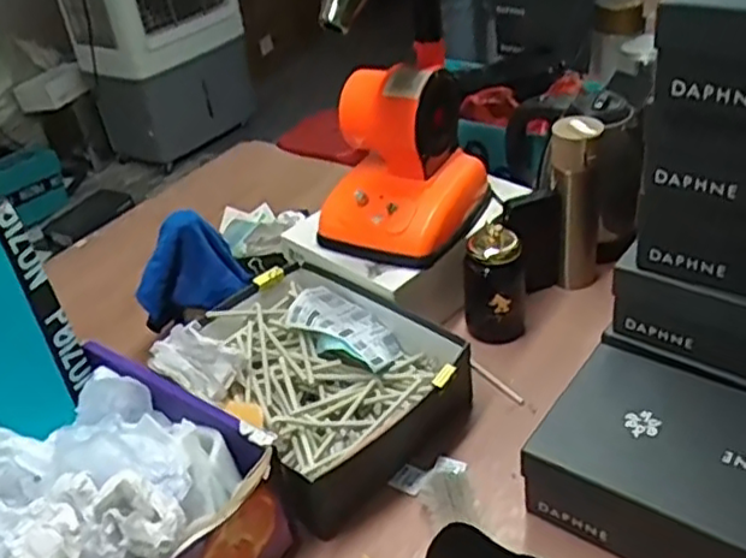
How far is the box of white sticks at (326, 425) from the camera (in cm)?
92.0
